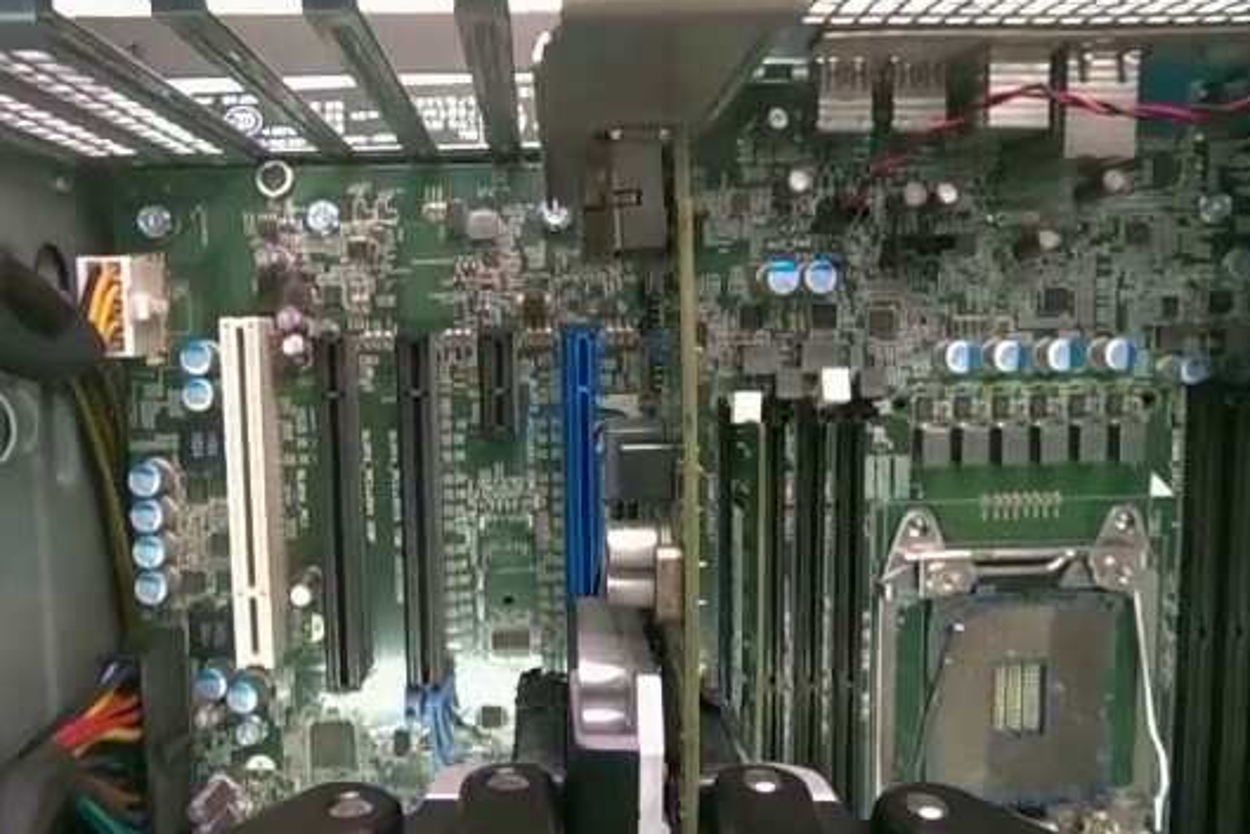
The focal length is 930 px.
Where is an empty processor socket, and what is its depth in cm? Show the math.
Position in the image: (1014, 686)
Endpoints: (928, 691), (1109, 702)
Apparent span = √((1109 − 928)² + (702 − 691)²) = 181 px
Physical span ≈ 5.0 cm
Distance = focal length × physical span ÷ apparent span = 930 × 5.0 ÷ 181 = 25.7 cm
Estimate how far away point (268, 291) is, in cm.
23.3
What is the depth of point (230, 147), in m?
0.21
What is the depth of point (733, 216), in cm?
23.5
